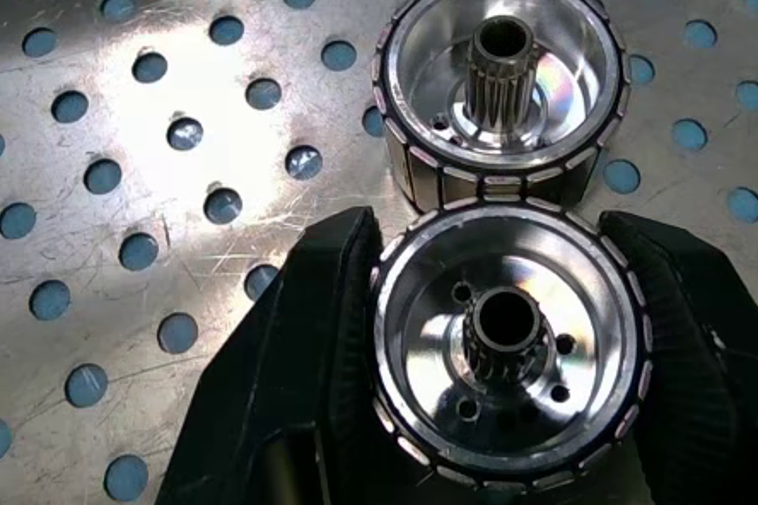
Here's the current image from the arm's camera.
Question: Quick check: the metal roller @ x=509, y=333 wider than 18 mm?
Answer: Yes.

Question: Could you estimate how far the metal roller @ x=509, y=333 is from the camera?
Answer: 8.6 cm.

